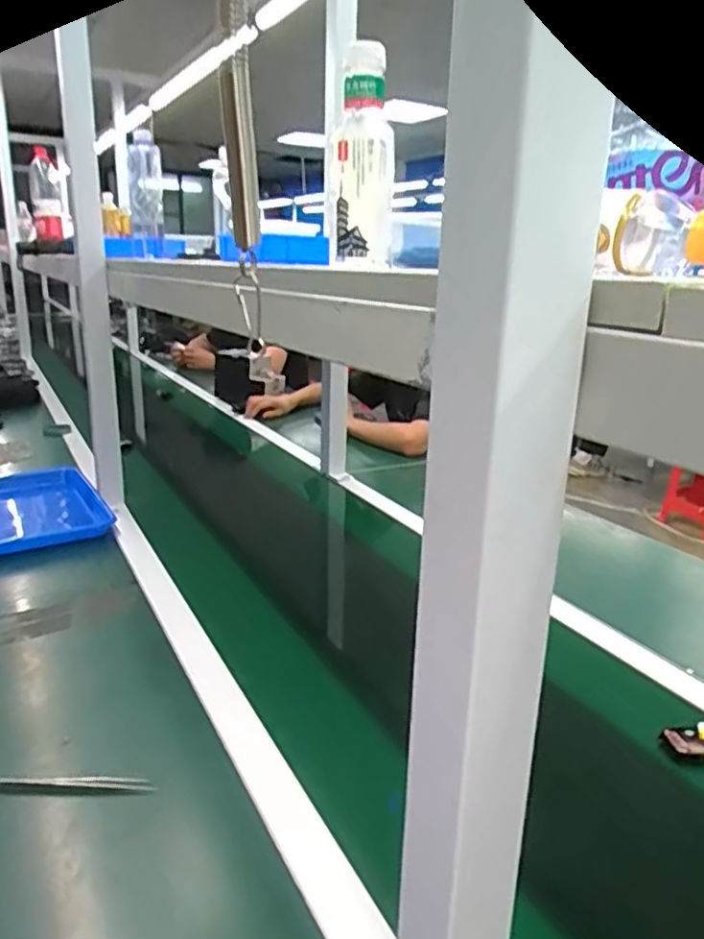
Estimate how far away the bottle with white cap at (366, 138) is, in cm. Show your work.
Edge pixels: (369, 40), (357, 261)
Physical size ≈ 22.2 cm
Size in pixels = √((369 - 357)² + (261 - 40)²) = 221 px
Focal length ≈ 670 px
Depth = focal length × physical size / size in pixels = 670 × 22.2 / 221 = 67.3 cm
